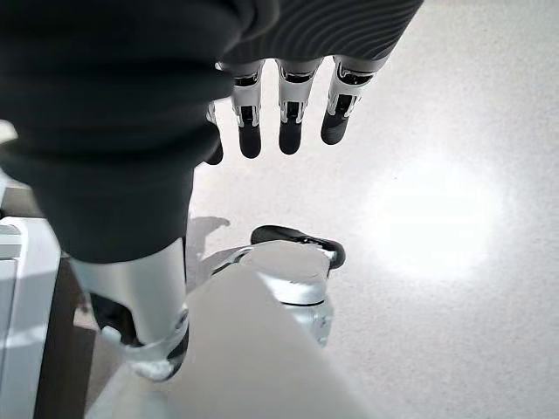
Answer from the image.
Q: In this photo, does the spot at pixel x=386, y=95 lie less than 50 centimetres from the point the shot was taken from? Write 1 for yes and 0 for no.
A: 0
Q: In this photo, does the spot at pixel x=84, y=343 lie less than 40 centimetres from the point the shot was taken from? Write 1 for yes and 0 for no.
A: 0
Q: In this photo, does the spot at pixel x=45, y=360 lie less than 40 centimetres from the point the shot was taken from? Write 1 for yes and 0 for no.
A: 0
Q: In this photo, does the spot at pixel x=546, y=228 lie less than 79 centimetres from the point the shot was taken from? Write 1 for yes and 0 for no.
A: 1
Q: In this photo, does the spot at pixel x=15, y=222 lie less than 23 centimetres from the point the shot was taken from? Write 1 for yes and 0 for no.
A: 0
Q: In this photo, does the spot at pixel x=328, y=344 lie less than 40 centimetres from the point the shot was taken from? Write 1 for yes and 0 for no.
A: 0
